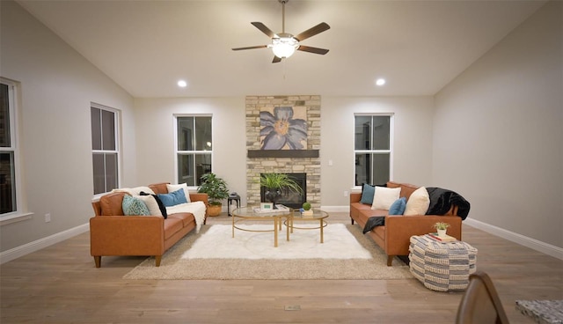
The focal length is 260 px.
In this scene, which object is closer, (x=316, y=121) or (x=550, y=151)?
(x=550, y=151)

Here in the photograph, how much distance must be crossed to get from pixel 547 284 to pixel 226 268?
332 centimetres

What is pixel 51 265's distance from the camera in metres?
3.10

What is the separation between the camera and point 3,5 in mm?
3174

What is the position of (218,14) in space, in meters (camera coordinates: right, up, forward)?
(-0.87, 2.03, 3.57)

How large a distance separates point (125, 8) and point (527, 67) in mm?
5620

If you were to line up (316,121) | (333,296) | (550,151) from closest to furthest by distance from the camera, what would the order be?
(333,296) < (550,151) < (316,121)

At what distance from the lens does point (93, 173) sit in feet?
16.1

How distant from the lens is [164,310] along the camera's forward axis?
2201 millimetres

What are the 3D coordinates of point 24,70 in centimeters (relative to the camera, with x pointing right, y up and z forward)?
(-346, 122, 348)

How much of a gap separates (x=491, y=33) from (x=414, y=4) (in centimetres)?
152

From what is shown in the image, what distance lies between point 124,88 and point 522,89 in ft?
23.6

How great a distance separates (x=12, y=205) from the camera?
11.3 ft

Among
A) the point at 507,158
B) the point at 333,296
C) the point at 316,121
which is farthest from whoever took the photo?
the point at 316,121

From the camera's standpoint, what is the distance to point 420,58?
4.57m

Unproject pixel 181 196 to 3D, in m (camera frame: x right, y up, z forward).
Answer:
(-1.80, -0.63, 4.66)

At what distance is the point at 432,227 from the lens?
297 cm

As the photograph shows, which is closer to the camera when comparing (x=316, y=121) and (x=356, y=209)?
(x=356, y=209)

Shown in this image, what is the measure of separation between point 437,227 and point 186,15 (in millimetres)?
4124

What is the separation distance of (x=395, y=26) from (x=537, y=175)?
2.84m

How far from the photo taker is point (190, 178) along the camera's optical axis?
6305 millimetres

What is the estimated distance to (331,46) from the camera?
14.0 feet

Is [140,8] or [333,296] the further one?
[140,8]
